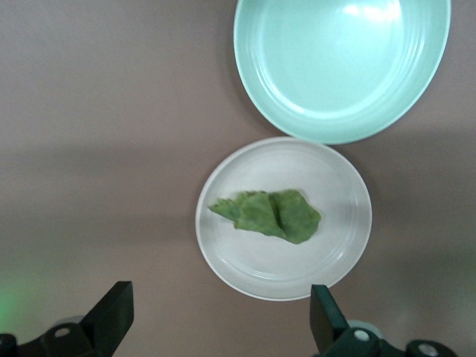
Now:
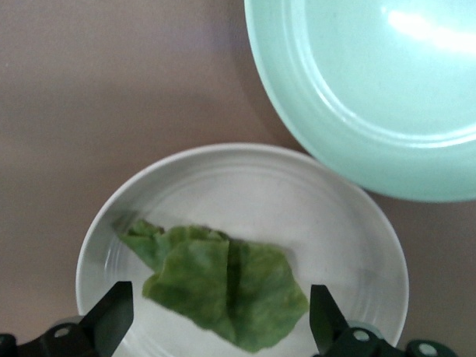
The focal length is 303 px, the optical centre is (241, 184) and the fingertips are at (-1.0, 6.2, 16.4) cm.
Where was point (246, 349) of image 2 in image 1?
[293, 241]
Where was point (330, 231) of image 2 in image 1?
[318, 172]
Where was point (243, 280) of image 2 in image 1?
[281, 210]
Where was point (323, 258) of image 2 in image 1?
[320, 188]
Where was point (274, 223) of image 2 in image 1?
[288, 178]
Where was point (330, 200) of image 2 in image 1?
[312, 156]
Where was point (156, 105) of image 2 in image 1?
[210, 136]
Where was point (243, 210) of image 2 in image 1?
[269, 176]
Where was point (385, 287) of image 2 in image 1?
[357, 195]
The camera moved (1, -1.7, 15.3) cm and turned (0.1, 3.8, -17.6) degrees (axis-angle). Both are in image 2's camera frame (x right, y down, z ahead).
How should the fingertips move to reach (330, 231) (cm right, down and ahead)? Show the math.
Same point in image 1: (318, 172)
Lens distortion: small
With the camera's turn undone = (318, 172) rotated by (-0.1, -3.8, 17.6) degrees = (297, 193)
Disparity in y = 193 - 231 = -38 px
Pixels from centre = 193 - 184 = 9 px
Depth = (focal length * move down - pixels from centre * move ahead) / disparity = (303 * (-1.7) - 9 * 15.3) / (-38) = (-515.1 - 137.7) / (-38) = -652.8 / (-38) = 17.2 cm
Right of the camera = (x - centre x) * depth / focal length = (330 - 241) * 17.2 / 303 = 5.1 cm
Down from the camera = (y - centre y) * depth / focal length = (231 - 184) * 17.2 / 303 = 2.7 cm
Offset = (right, down, depth) - fingertips = (5.1, 2.7, 17.2) - (-1.0, 6.2, 16.4) = (6.1, -3.5, 0.8) cm
Is that point where the fingertips would close? no
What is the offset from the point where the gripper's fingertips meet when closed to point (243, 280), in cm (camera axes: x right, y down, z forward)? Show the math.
Same point in image 1: (281, 210)
Lens distortion: small
With the camera's turn undone = (281, 210) rotated by (-0.1, -3.8, 17.6) degrees = (251, 218)
Disparity in y = 218 - 280 = -62 px
Pixels from centre = 218 - 184 = 34 px
Depth = (focal length * move down - pixels from centre * move ahead) / disparity = (303 * (-1.7) - 34 * 15.3) / (-62) = (-515.1 - 520.2) / (-62) = -1035.3 / (-62) = 16.7 cm
Right of the camera = (x - centre x) * depth / focal length = (243 - 241) * 16.7 / 303 = 0.1 cm
Down from the camera = (y - centre y) * depth / focal length = (280 - 184) * 16.7 / 303 = 5.3 cm
Offset = (right, down, depth) - fingertips = (0.1, 5.3, 16.7) - (-1.0, 6.2, 16.4) = (1.1, -0.9, 0.3) cm
Is that point where the fingertips would close? yes
